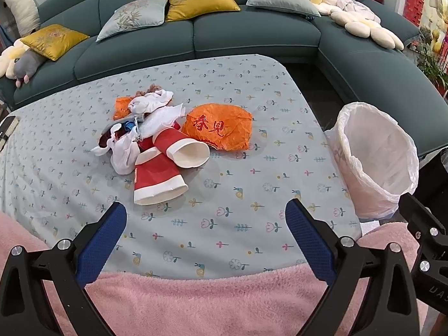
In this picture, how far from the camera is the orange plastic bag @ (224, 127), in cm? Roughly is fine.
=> 37 cm
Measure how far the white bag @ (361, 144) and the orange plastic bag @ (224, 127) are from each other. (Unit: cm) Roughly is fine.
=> 42 cm
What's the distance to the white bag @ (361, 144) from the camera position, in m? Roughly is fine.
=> 0.44 m
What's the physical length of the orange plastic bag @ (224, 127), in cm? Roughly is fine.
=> 13 cm
